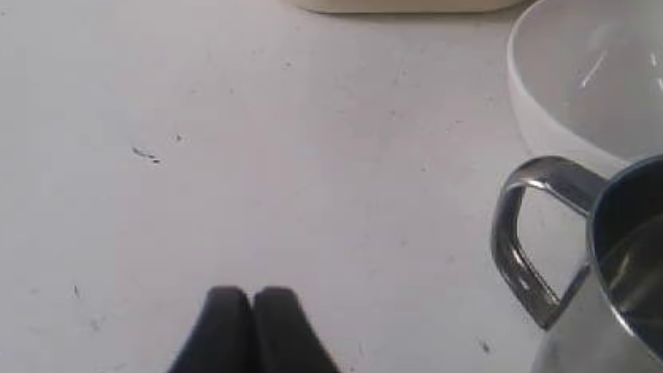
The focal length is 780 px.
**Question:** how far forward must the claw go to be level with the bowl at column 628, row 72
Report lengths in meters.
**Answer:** Close to 0.236 meters.

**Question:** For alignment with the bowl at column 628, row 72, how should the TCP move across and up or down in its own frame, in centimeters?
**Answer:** It's 17.0 centimeters to the right and 2.4 centimeters down.

